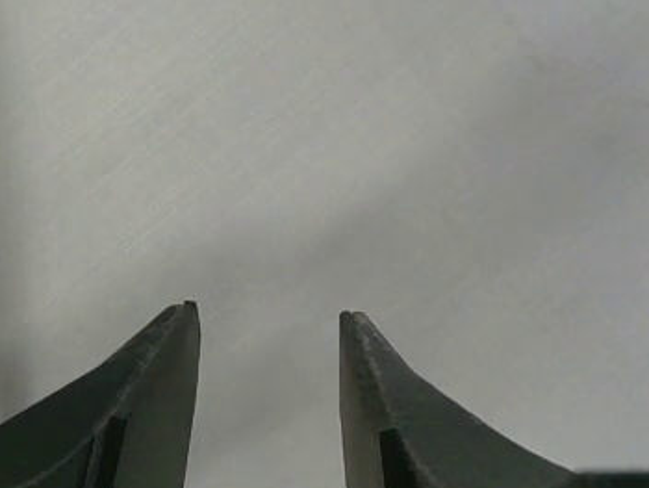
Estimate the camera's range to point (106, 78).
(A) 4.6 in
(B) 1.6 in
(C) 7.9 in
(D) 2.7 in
C
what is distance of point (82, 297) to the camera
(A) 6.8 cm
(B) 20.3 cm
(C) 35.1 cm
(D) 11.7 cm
B
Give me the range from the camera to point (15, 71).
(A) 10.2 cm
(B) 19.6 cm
B
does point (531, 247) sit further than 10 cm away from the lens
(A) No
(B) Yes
B
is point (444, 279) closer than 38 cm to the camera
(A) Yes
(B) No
A
